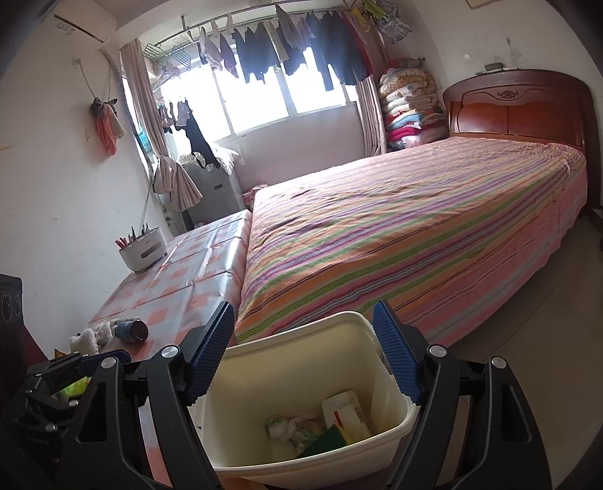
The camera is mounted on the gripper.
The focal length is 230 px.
Work out how far the white holder located at (145, 247) is from the camera's viewpoint. Report lengths in inches. roughly 29.8 inches
i need the depth for pixel (355, 249)
Report lengths in inches. roughly 16.4 inches
distance from camera to pixel (476, 120)? Report lengths in inches. roughly 55.5 inches
I'd like to know how much farther pixel (247, 85) is than pixel (167, 198) from where the camera is. Report lengths in inches. roughly 18.8 inches
What is the distance between the camera and pixel (159, 231)? Report lengths in inches. roughly 32.2 inches
Q: distance between pixel (303, 348) and pixel (167, 198)? Report lengths in inches. roughly 80.4 inches
